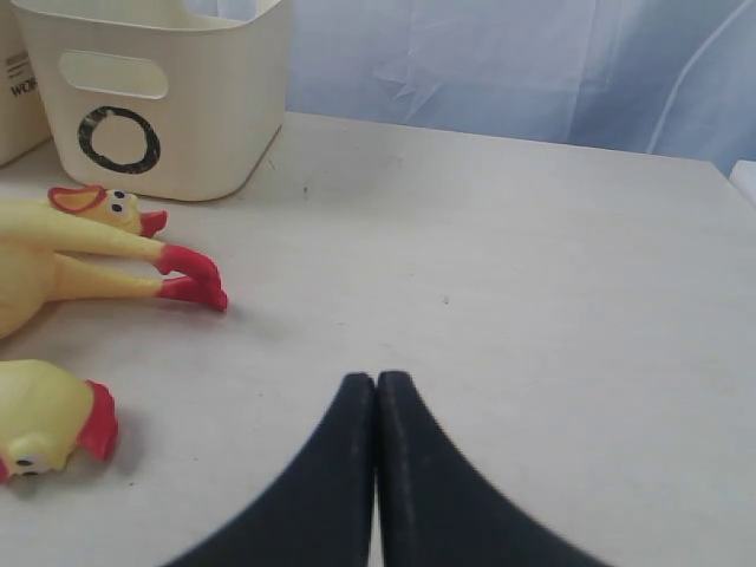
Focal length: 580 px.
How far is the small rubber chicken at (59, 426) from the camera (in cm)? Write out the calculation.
True size ≈ 4.7 cm
Edge pixels: (59, 369), (59, 469)
Apparent size = 469 - 369 = 100 px
Distance = focal length × true size / apparent size = 580 × 4.7 / 100 = 27.3 cm
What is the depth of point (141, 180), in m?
0.48
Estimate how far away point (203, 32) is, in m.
0.40
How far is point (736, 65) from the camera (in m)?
0.72
